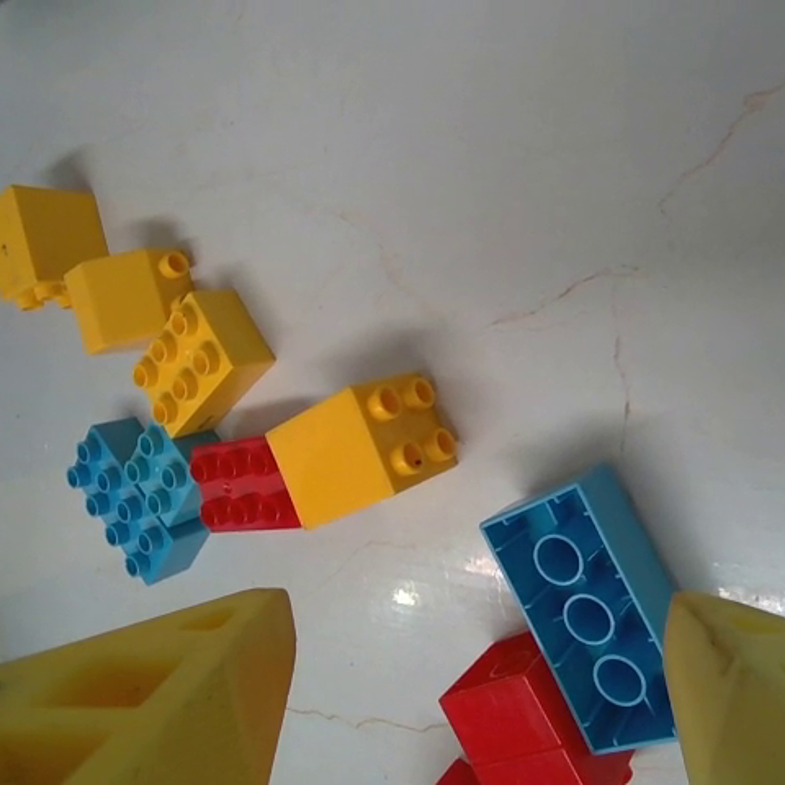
<question>Which vertical edge of the picture, left or right, is furthest from the blue lego at column 574, row 551?</question>
<answer>left</answer>
<question>With image x growing to the right, if the target is the yellow brick at column 210, row 352 and the gripper is at the blue lego at column 574, row 551, is the error (target x minus gripper x) negative or positive?</question>
<answer>negative</answer>
<question>So that the arms' paths don't cross, which object should the right-hand arm in the image handle, the yellow lego at column 373, row 440 or the yellow brick at column 210, row 352?</question>
<answer>the yellow lego</answer>
